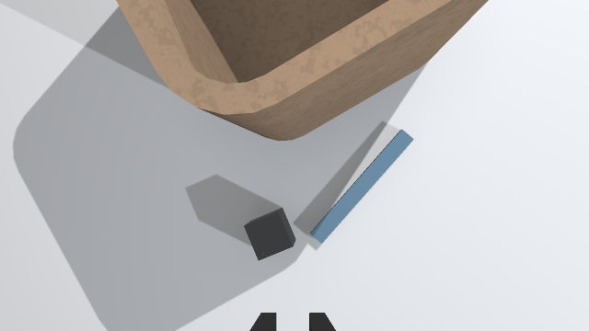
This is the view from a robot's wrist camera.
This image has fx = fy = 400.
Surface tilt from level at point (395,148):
1 deg
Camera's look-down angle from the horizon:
85 deg
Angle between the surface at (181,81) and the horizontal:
0 deg
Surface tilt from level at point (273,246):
0 deg
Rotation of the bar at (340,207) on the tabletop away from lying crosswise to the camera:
49 deg
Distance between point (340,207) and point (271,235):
4cm
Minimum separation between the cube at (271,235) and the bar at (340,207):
1cm
